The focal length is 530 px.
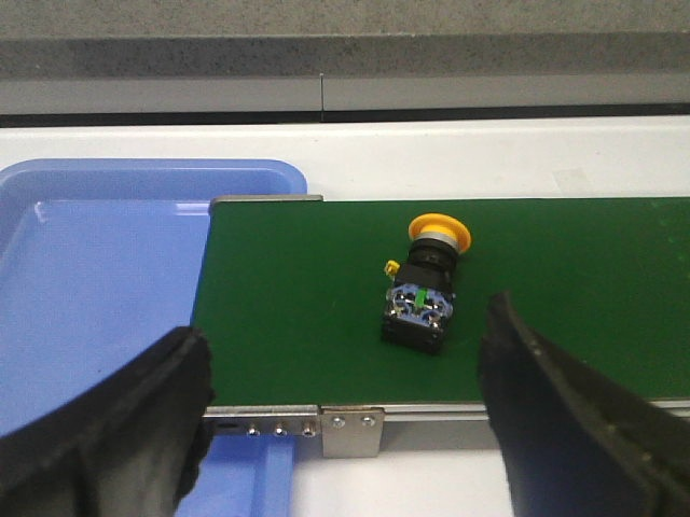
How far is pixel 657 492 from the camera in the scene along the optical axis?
6.1cm

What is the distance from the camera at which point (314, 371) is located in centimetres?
29.0

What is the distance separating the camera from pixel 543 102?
1.708ft

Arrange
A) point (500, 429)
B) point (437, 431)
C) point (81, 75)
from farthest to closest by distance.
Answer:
point (81, 75) → point (437, 431) → point (500, 429)

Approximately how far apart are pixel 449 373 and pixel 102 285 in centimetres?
26.6

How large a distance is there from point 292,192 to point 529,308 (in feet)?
0.678

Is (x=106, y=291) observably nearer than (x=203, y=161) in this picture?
Yes

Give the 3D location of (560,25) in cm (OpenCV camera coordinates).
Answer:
(18.7, -18.3, 46.7)

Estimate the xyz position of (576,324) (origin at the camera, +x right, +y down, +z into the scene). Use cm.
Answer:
(13.3, 5.2, 30.8)

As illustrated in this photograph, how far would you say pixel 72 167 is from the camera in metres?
0.441

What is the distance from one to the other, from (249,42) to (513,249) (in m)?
0.286

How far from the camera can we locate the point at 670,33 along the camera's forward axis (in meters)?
0.460

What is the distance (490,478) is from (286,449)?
0.405 ft

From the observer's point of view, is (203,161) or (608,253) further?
(203,161)

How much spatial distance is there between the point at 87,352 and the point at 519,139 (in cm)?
41.2

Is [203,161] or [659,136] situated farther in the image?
[659,136]

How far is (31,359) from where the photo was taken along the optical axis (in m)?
0.361

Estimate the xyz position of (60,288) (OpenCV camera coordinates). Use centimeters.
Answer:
(-21.3, 4.0, 39.9)

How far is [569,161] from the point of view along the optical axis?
1.609ft

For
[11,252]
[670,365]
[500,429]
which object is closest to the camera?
[500,429]

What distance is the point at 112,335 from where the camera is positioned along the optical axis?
1.222 feet

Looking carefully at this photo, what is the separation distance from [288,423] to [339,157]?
0.278m

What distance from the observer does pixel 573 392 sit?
80 millimetres
